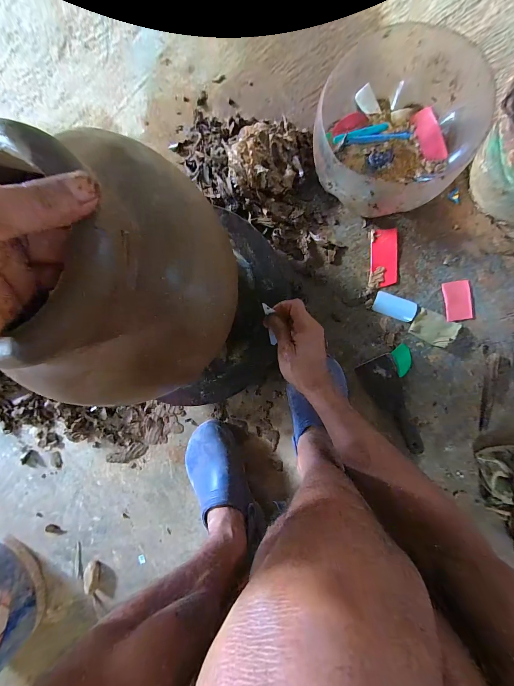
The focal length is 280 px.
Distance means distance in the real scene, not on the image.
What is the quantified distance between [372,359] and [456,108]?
44.8 centimetres

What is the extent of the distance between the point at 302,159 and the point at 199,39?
1.088 ft

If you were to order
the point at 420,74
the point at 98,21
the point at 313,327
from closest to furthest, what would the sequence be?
1. the point at 313,327
2. the point at 420,74
3. the point at 98,21

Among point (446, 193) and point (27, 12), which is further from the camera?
point (27, 12)

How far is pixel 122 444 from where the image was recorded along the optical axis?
1.907ft

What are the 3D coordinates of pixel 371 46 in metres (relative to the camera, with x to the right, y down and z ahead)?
(0.179, -0.464, 0.434)

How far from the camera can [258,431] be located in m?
0.556

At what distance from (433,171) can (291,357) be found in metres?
0.434

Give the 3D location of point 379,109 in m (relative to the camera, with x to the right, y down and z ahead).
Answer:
(0.223, -0.427, 0.506)

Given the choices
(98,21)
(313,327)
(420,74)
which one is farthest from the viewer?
(98,21)

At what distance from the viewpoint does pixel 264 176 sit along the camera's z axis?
49.0 cm

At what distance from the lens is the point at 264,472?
1.776 ft

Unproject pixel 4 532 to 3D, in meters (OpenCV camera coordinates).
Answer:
(-0.555, 0.415, 0.607)

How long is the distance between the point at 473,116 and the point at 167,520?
92.8 cm

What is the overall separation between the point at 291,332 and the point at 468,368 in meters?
0.367

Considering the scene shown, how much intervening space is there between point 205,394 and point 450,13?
837 millimetres

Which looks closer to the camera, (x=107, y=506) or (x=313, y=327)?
(x=313, y=327)

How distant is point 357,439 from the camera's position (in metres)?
0.366

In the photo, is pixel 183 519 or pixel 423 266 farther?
pixel 183 519

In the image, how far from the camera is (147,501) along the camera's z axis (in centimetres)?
58.6

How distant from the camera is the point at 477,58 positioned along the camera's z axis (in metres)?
0.411

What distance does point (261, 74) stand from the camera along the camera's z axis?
0.551 m

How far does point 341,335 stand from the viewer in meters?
0.541
